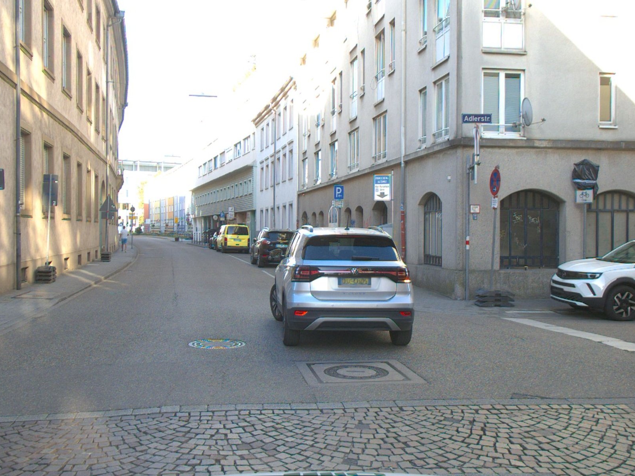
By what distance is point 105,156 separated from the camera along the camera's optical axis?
34.5m

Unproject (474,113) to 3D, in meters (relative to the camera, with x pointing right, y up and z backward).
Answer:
(3.35, 2.55, -13.79)

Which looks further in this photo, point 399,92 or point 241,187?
point 241,187

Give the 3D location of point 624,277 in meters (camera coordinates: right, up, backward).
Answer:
(5.96, -0.73, -12.60)

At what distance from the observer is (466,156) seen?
50.4 feet

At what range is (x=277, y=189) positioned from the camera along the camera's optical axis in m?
43.4

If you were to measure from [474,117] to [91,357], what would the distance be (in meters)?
9.46

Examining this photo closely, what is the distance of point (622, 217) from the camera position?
1630 cm

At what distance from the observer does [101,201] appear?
107 ft

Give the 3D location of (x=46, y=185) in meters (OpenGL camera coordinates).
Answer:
(-7.89, 1.45, -18.42)

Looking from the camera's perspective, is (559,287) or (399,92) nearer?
(559,287)

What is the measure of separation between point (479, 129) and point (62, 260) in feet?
48.4

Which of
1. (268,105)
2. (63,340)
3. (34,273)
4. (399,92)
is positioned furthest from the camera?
(268,105)

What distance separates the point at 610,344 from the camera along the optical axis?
9114mm

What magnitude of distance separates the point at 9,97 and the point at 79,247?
35.2 feet

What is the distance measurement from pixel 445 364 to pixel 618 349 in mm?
2841

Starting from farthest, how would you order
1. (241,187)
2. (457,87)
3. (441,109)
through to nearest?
(241,187) → (441,109) → (457,87)

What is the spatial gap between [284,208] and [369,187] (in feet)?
62.5

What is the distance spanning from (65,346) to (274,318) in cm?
372

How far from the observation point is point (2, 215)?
49.0 ft

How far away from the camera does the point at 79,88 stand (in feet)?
85.5

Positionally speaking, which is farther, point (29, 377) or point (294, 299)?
point (294, 299)

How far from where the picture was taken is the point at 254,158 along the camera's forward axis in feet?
173
